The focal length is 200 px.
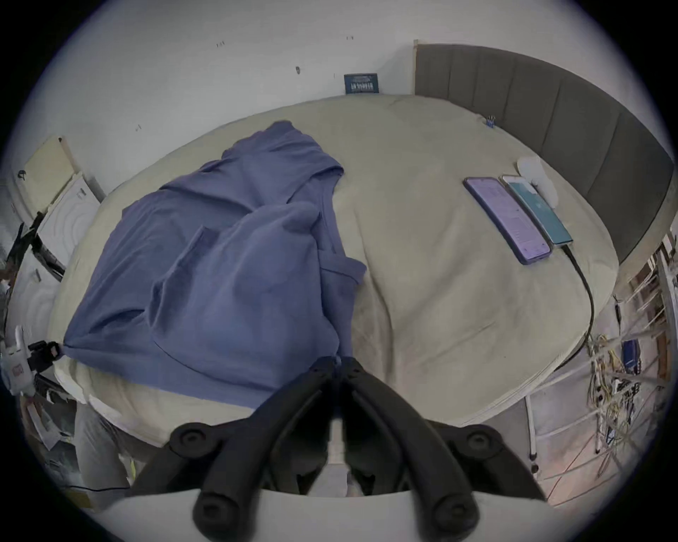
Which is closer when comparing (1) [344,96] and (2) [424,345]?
(2) [424,345]

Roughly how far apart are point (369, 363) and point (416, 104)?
0.778 m

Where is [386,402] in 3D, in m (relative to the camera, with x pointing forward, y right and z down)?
(0.064, 0.018, 0.049)

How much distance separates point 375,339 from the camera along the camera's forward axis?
0.154 m

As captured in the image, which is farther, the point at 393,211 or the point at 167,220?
the point at 167,220

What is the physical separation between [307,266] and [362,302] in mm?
59

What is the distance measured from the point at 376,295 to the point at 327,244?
74 mm

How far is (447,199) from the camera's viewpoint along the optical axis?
237mm

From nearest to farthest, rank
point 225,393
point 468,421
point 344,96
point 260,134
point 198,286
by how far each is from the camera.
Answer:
point 468,421 → point 225,393 → point 198,286 → point 260,134 → point 344,96

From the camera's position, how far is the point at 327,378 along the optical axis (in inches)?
3.25

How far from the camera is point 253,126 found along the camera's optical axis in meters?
0.542

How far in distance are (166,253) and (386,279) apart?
313 millimetres

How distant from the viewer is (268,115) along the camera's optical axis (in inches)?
24.86

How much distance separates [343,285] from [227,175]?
0.322 m

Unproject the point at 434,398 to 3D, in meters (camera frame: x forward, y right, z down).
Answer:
(0.123, 0.073, 0.097)

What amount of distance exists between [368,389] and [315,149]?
0.360m

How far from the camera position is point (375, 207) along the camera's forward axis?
236 mm

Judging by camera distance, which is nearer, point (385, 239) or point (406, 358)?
point (406, 358)

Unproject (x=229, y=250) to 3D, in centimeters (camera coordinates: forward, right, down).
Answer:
(19.6, -11.9, -2.2)

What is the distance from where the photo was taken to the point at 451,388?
12.5cm

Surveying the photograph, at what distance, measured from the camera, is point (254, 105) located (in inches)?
28.53

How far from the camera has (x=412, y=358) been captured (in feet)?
0.466

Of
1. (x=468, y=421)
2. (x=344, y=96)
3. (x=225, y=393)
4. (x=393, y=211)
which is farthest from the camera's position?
(x=344, y=96)
